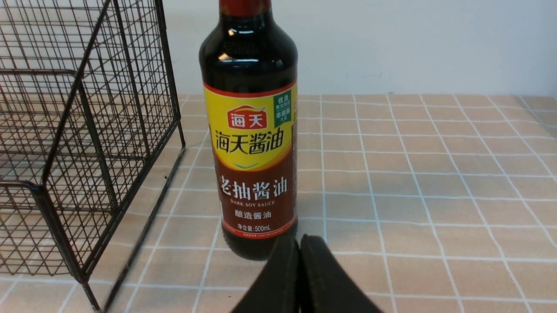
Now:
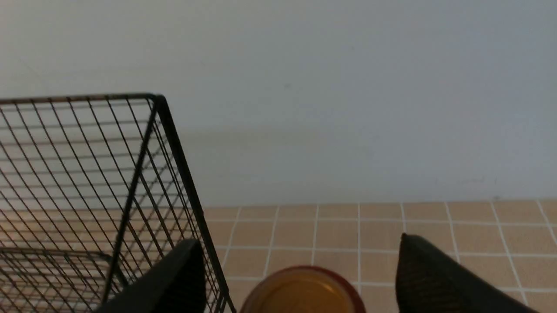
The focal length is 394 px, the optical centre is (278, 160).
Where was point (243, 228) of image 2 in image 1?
[189, 104]
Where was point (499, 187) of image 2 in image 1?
[393, 83]
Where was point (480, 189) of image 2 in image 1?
[379, 84]
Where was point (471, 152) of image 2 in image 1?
[372, 48]
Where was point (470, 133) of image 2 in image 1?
[370, 29]
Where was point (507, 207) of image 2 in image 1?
[398, 97]
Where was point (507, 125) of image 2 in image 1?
[396, 23]
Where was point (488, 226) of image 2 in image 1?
[382, 106]
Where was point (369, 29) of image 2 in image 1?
out of view
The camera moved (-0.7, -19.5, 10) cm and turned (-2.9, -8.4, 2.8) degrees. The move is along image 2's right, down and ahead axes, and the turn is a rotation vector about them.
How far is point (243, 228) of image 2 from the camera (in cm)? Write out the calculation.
Match in image 1: (189, 104)
Lens distortion: small
With the camera's turn undone = (189, 104) rotated by (2.9, 8.4, -2.8) degrees = (245, 88)
Disparity in y = 88 - 228 = -140 px
Pixels from centre = 88 - 160 = -72 px
Depth = (focal length · move down - pixels from centre · move ahead) / disparity = (394 · (-19.5) - (-72) · 10) / (-140) = (-7683 - (-720)) / (-140) = -6963 / (-140) = 49.7 cm
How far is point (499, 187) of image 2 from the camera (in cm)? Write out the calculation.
Match in image 1: (393, 83)
Lens distortion: small
With the camera's turn undone = (393, 83) rotated by (2.9, 8.4, -2.8) degrees = (456, 50)
Disparity in y = 50 - 187 = -137 px
Pixels from centre = 50 - 160 = -110 px
Depth = (focal length · move down - pixels from centre · move ahead) / disparity = (394 · (-19.5) - (-110) · 10) / (-137) = (-7683 - (-1100)) / (-137) = -6583 / (-137) = 48.1 cm
